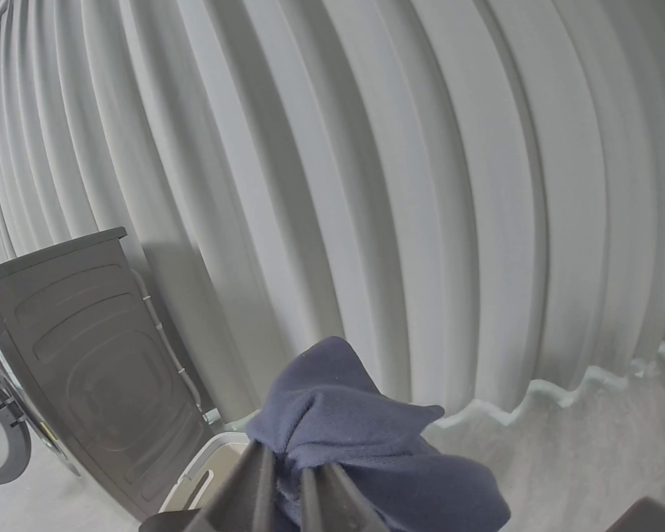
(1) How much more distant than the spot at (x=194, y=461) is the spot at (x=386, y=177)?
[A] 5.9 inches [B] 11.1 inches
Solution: B
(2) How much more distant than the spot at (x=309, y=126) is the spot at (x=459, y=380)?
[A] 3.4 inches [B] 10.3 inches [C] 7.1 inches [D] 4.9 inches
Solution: D
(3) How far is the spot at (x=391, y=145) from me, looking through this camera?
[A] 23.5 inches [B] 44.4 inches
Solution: A
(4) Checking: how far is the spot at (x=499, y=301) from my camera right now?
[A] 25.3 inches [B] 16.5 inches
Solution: A
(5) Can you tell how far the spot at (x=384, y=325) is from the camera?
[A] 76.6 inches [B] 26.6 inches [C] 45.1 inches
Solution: B
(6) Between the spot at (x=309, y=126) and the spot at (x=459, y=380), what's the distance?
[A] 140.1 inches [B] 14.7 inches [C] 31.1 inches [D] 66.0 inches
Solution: C
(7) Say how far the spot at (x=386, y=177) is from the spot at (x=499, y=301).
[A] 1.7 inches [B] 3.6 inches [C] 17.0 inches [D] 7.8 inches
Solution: C
